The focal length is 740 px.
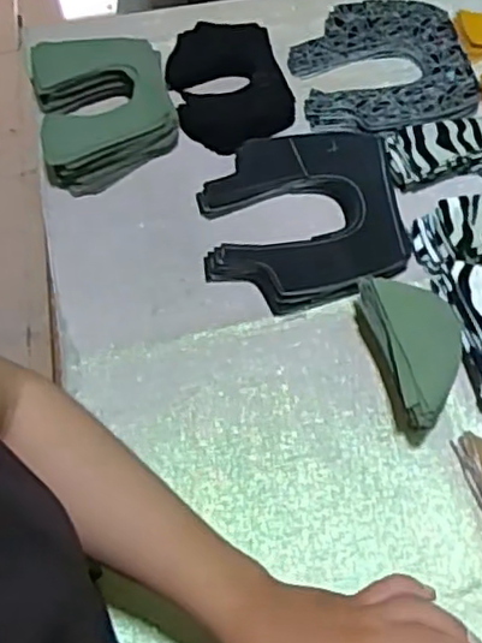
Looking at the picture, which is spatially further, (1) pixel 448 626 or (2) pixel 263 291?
(2) pixel 263 291

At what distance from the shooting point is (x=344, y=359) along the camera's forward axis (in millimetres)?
667

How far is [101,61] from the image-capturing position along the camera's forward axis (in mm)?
752

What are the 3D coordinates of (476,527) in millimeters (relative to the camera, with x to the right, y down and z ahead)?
(186, 158, 602)

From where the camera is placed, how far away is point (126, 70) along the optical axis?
0.750m

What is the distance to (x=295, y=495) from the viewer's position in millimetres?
619

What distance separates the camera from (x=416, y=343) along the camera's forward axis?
23.40 inches

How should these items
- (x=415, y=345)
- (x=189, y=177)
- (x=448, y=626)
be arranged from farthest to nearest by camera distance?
(x=189, y=177) > (x=415, y=345) > (x=448, y=626)

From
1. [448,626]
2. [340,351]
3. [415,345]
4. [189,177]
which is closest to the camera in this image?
[448,626]

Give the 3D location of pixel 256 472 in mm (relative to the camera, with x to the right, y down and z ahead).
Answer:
(14, 120, 628)

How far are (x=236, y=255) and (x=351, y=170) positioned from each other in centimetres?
14.4

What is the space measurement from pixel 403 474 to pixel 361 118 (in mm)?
369

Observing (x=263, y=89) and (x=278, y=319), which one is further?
(x=263, y=89)

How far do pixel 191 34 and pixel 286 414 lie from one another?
0.444 metres

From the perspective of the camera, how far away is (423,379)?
58.8 cm

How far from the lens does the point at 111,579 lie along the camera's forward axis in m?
0.578

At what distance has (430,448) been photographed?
629mm

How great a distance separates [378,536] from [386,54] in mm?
521

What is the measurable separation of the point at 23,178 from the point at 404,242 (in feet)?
3.866

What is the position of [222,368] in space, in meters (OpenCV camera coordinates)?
(-0.015, 0.038, 0.668)

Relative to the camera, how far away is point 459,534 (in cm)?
60.2

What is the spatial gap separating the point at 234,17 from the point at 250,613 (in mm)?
645
